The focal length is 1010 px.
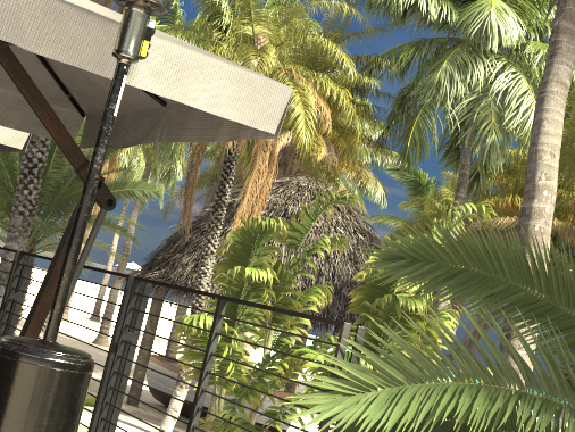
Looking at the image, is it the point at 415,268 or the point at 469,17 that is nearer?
the point at 415,268

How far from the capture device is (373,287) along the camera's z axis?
440 inches

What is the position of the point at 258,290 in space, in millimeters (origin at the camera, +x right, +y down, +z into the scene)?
(-360, 921, 12712)

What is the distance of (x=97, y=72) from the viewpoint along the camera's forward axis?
145 inches

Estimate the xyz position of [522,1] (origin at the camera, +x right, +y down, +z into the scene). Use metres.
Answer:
(6.76, -6.15, 28.49)

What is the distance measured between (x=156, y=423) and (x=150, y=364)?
13.0 feet

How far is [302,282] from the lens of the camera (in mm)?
21593

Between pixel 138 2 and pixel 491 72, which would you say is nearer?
pixel 138 2

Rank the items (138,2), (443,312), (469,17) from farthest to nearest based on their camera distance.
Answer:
(469,17)
(443,312)
(138,2)

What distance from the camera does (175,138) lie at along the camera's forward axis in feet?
16.3

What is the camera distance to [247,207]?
20.4m

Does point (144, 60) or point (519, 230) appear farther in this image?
point (519, 230)

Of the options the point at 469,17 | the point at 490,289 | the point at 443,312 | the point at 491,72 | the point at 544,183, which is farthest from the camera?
the point at 491,72

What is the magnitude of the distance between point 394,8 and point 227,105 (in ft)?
80.6

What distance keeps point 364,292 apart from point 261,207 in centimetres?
998

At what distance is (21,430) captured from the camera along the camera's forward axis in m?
2.98

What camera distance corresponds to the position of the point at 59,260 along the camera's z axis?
4830 mm

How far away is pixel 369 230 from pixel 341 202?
353 inches

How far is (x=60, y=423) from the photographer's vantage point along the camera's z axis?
303 cm

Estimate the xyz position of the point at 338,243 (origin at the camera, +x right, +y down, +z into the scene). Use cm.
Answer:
(75, 41, 1506)

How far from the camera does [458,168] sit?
103 ft

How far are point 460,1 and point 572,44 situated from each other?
1830cm

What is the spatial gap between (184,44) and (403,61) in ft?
82.2
